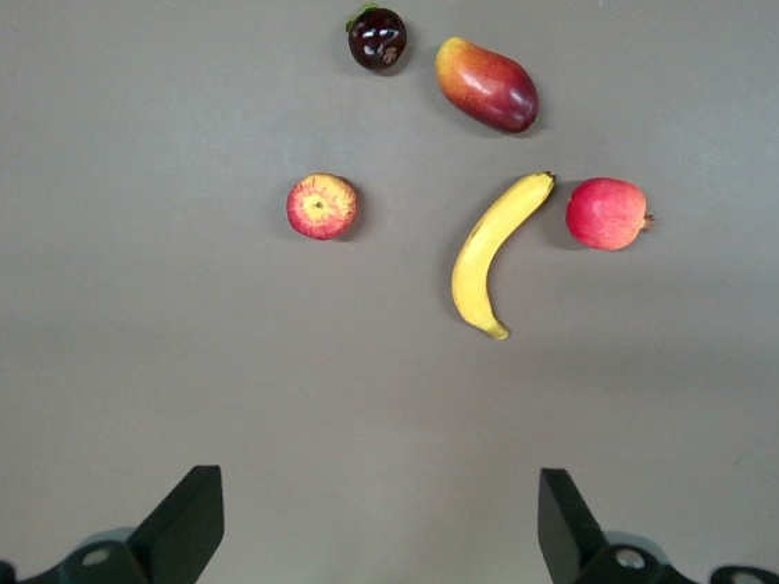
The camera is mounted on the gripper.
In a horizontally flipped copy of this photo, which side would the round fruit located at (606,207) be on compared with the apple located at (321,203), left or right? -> left
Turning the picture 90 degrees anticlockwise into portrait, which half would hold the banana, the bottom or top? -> top
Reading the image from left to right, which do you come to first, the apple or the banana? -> the apple
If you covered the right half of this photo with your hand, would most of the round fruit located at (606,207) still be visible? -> no
